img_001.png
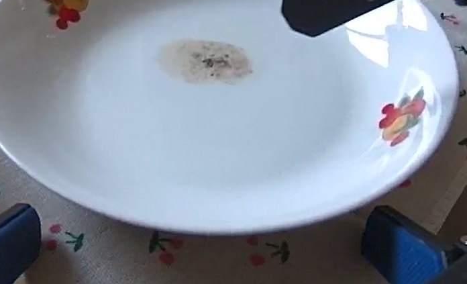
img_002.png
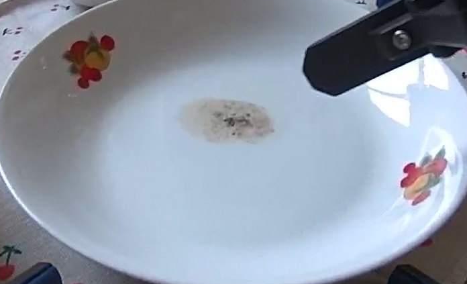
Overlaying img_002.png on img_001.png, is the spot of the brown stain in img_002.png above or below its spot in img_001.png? below
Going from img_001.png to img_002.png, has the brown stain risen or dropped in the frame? dropped
